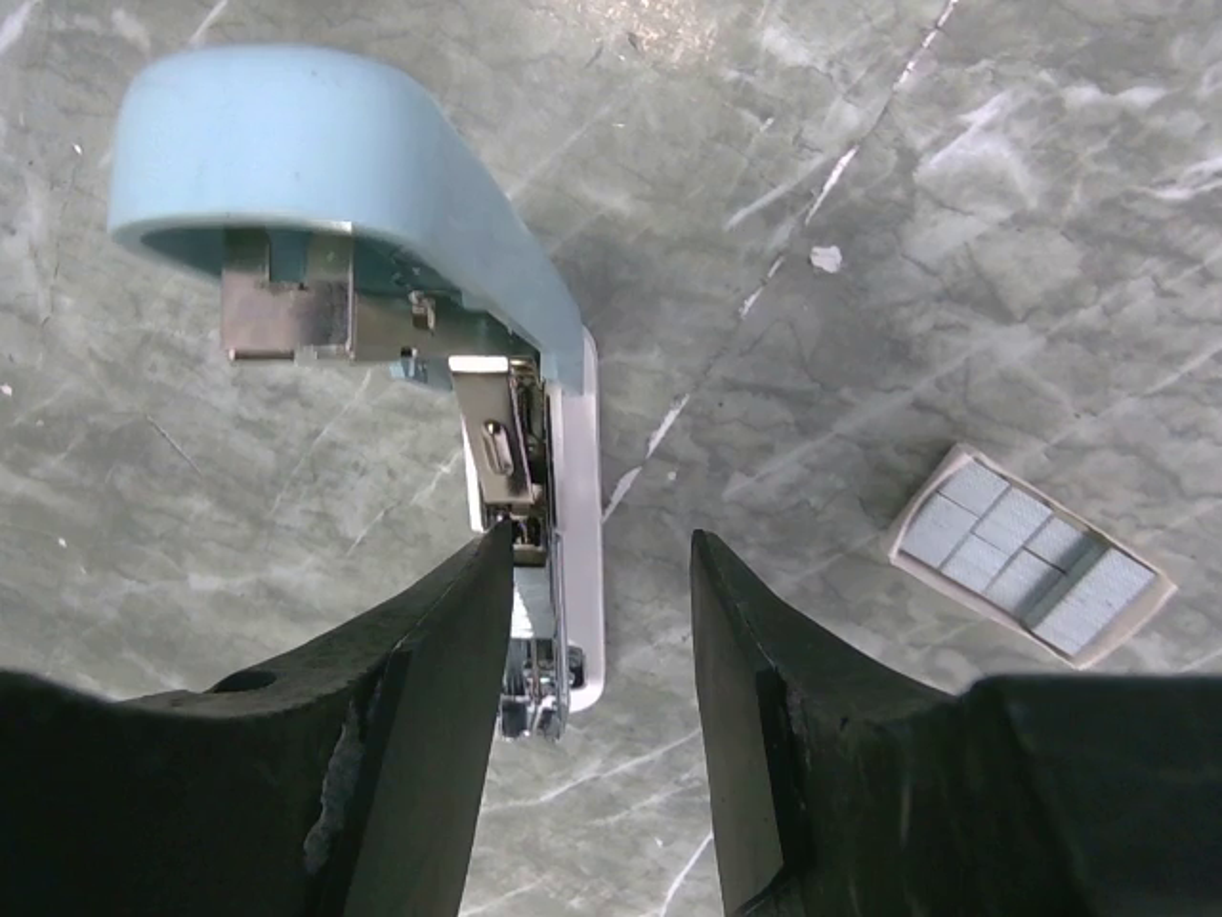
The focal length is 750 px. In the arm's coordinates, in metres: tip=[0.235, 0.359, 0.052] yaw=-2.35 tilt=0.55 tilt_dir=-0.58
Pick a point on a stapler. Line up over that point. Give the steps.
Stapler: pixel (298, 176)
Spot straight below the gripper: (623, 478)
Offset right in the image ~ -0.010 m
Offset up in the image ~ 0.069 m
Image right, in the arm's axes = (cos(yaw), sin(yaw)) = (cos(-2.35), sin(-2.35)) = (-0.703, -0.711)
Image up, in the arm's axes = (-sin(yaw), cos(yaw)) = (0.711, -0.703)
Move = offset right * image right + offset up * image up = -0.010 * (-0.703, -0.711) + 0.069 * (0.711, -0.703) = (0.056, -0.041) m
Goal = tip + move = (0.235, 0.359) + (0.056, -0.041) = (0.291, 0.318) m
Distance to move = sqrt(0.056**2 + (-0.041)**2) = 0.069 m
Already lined up (within 0.02 m)? 0.069 >= 0.02, so no
